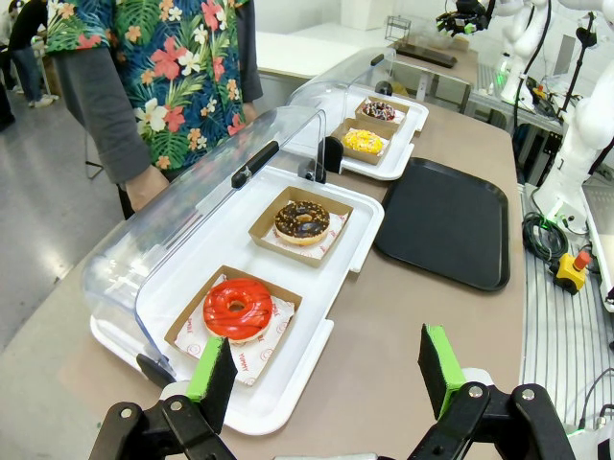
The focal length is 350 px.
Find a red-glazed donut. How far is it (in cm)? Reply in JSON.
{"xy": [237, 310], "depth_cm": 45.4}
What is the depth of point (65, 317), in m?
0.460
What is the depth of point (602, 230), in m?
0.738
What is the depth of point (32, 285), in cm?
139.5
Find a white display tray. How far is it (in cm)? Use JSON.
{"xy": [261, 407], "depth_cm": 38.2}
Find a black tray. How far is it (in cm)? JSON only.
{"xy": [444, 225], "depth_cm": 64.3}
